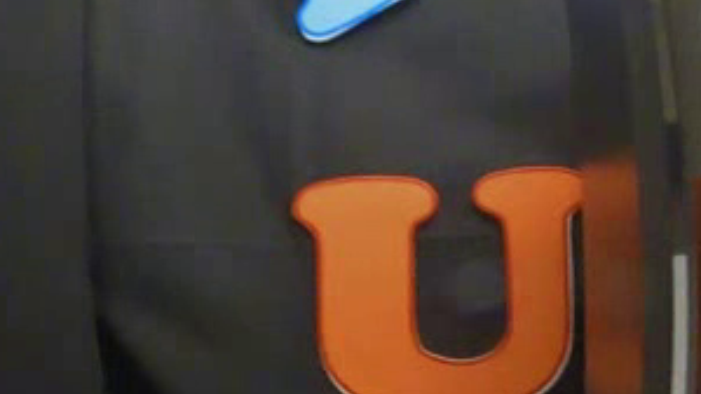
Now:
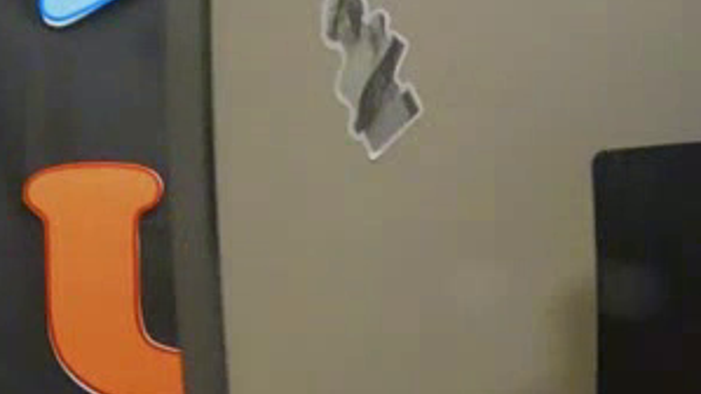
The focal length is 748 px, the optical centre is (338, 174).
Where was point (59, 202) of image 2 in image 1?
[330, 216]
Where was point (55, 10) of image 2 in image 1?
[314, 26]
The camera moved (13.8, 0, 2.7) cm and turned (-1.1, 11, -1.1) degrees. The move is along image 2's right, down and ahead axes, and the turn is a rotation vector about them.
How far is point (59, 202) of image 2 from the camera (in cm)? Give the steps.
Same point in image 1: (330, 216)
Lens distortion: too large to triangulate
Depth ~ 77.3 cm
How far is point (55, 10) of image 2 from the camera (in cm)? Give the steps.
Same point in image 1: (314, 26)
Lens distortion: too large to triangulate
Depth ~ 78.8 cm
